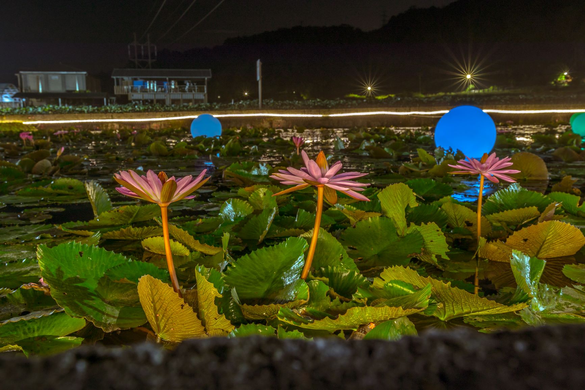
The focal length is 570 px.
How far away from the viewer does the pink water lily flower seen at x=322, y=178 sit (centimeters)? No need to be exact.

90 centimeters.

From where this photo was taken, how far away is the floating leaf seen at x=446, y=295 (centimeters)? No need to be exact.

92 centimeters.

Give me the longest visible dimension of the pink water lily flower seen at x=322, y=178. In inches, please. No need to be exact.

6 inches.

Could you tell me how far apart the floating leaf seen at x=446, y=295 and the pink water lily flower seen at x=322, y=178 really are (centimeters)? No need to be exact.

28 centimeters.

